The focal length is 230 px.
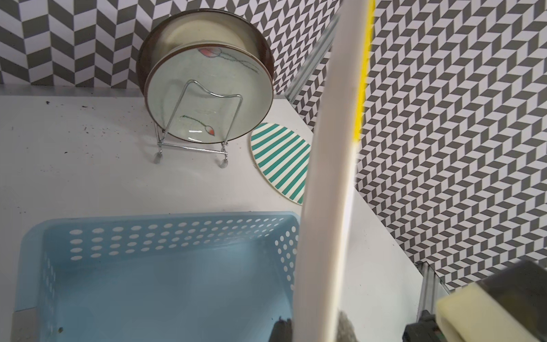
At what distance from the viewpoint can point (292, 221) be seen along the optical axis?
1.211 ft

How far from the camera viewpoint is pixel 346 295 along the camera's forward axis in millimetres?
450

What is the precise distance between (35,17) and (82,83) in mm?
98

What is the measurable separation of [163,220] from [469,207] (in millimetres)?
732

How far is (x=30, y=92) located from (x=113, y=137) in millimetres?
111

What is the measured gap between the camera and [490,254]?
58.9 centimetres

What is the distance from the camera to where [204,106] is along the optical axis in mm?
373

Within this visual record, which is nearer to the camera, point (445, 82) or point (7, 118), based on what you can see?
point (7, 118)

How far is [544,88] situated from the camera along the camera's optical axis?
48.3 centimetres

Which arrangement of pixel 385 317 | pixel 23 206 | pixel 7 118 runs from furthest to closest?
1. pixel 385 317
2. pixel 7 118
3. pixel 23 206

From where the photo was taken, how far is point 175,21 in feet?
1.047

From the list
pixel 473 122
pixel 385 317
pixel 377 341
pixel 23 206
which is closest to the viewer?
pixel 23 206

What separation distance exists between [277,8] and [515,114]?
1.869ft

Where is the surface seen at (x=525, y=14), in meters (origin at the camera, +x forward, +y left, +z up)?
(0.484, -0.509, 0.297)

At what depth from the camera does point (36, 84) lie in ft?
1.143

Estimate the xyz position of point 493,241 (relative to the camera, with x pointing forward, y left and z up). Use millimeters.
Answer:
(582, -581, -173)

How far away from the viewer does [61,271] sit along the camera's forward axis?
0.238 m

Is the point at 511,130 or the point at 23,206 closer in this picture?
the point at 23,206

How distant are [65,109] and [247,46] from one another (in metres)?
0.289

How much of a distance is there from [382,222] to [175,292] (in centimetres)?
66.9

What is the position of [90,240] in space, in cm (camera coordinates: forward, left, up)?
(22.9, 18.4, -6.7)

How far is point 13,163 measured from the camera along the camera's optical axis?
28.2cm

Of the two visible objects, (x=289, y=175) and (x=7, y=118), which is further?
(x=289, y=175)
